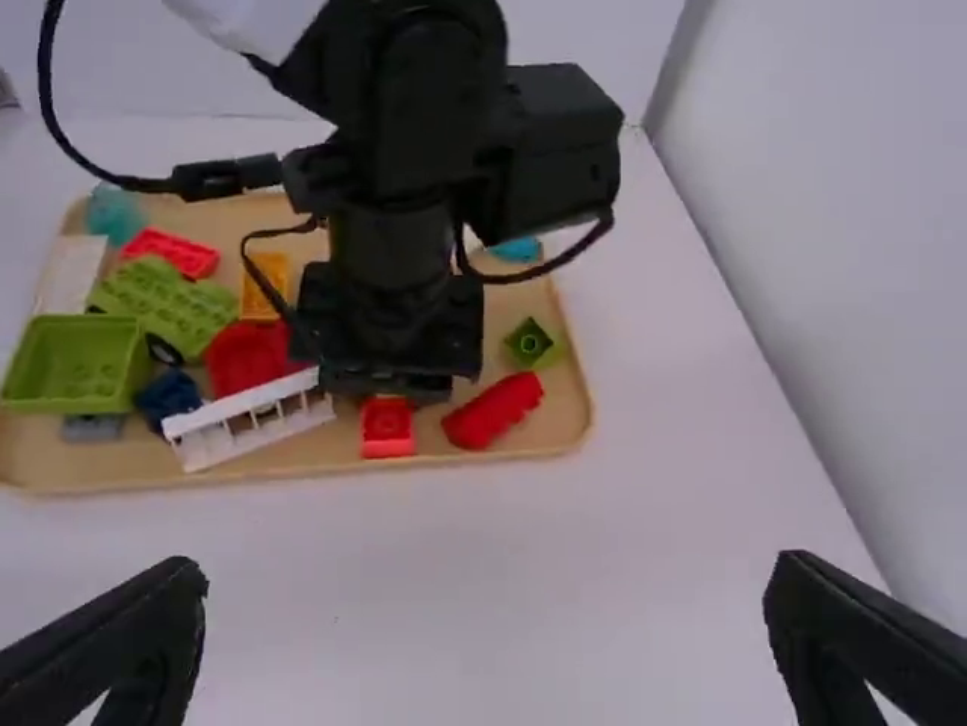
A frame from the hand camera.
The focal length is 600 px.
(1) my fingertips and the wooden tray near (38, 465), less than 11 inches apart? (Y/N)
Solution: N.
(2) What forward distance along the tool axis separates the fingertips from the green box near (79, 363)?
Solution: About 26.4 centimetres.
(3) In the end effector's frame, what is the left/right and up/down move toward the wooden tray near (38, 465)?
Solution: 26.9 centimetres to the left / 13.1 centimetres down.
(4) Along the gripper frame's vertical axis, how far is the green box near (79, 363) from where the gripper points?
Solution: 8.5 centimetres down.
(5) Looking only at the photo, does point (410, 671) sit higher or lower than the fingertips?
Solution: Lower.
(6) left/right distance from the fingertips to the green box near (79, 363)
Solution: 25.9 centimetres to the left.
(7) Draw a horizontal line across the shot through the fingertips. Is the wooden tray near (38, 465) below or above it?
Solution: Above.
